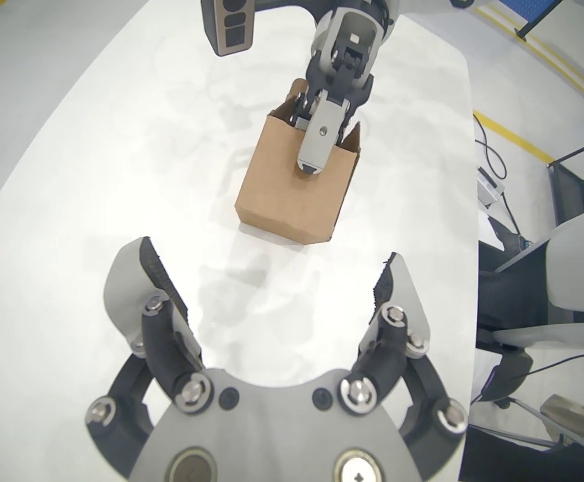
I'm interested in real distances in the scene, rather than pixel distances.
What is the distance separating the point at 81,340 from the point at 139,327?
17.6 cm

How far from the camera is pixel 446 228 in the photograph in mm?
315

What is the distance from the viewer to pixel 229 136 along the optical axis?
0.267 m

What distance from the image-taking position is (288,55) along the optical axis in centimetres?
32.2

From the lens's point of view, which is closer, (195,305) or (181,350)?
(181,350)

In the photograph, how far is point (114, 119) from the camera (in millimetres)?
239

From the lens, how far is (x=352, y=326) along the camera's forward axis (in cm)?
24.4

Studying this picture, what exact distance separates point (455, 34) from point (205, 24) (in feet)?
8.493

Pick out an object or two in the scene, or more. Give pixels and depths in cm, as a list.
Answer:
- carton (296, 196): 18.1 cm

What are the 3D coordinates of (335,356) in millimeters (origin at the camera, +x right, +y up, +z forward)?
(60, -119, 231)

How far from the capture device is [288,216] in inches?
7.08

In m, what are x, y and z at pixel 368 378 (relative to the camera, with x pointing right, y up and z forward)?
(0.026, -0.038, 0.061)

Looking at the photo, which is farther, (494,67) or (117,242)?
(494,67)

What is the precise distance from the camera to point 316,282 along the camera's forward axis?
9.72 inches

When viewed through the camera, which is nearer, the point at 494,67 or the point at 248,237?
the point at 248,237

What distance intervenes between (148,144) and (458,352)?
1.501 ft

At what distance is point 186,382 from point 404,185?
354 millimetres

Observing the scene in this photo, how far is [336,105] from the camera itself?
144 millimetres
